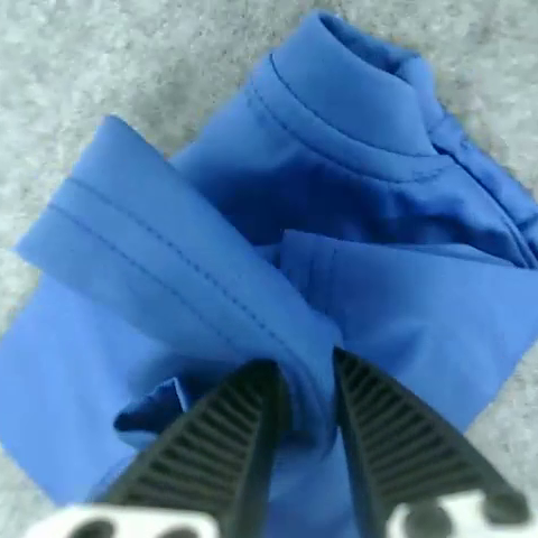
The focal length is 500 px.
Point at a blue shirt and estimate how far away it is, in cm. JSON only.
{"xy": [433, 303], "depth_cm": 14.6}
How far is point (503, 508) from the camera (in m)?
0.07
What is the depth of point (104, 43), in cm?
17.2
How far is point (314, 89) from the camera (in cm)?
14.7
